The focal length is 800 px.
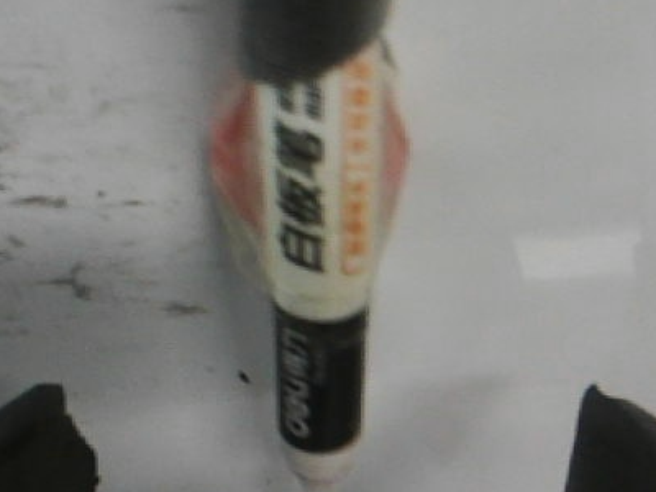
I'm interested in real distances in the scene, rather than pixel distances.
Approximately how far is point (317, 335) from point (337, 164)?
1.15 inches

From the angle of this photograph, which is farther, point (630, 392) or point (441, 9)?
point (630, 392)

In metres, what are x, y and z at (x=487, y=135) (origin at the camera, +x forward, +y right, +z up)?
(0.136, 0.027, 0.019)

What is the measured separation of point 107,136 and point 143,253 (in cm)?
2.3

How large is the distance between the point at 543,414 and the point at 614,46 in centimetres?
8.6

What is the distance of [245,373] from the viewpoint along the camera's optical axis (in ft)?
0.526

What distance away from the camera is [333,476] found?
139 mm

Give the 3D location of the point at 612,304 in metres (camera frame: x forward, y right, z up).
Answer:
(0.162, 0.057, -0.012)

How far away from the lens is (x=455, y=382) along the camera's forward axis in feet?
0.562

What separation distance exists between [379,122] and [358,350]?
0.125ft

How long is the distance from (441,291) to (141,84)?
68 millimetres

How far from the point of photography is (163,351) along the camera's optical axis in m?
0.155

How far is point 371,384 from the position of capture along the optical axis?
170 mm

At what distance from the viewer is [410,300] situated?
0.156m

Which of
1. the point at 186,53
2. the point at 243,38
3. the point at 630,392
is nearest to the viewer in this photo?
the point at 243,38

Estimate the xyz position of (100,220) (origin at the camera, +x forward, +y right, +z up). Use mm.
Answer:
(136, -38, 4)

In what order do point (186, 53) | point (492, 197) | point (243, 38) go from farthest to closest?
point (492, 197), point (186, 53), point (243, 38)

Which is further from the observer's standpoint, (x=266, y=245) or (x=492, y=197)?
(x=492, y=197)

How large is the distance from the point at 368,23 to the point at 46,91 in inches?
2.18

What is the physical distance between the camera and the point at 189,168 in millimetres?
133

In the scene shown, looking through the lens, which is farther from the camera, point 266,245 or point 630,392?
point 630,392

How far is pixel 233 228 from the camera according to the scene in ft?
0.434

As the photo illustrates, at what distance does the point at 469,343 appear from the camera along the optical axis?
164 millimetres
